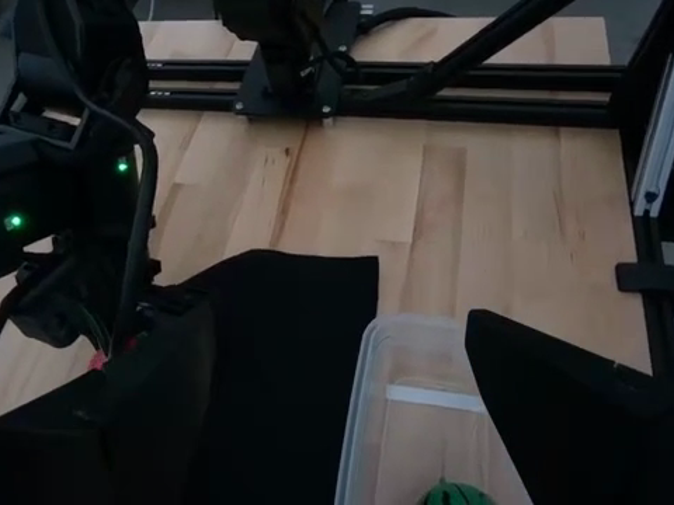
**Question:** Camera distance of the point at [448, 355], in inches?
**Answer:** 15.9

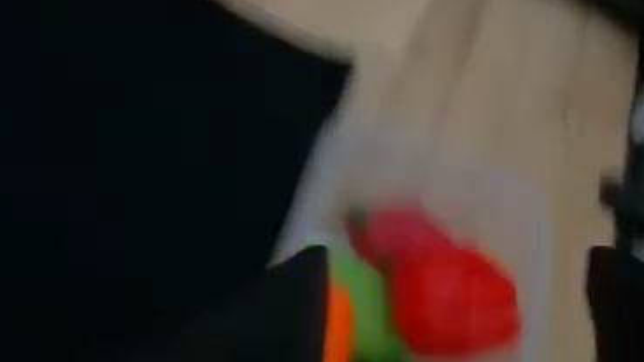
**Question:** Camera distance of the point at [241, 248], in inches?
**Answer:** 12.8

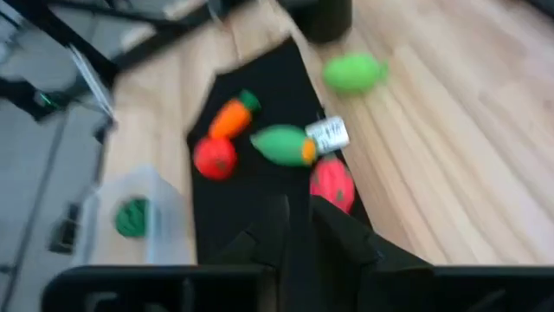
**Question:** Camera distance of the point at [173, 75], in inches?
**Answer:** 23.8

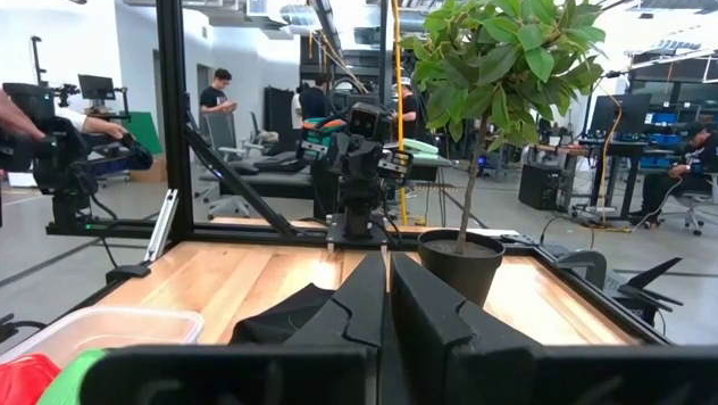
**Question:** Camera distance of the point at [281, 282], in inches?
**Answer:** 23.2

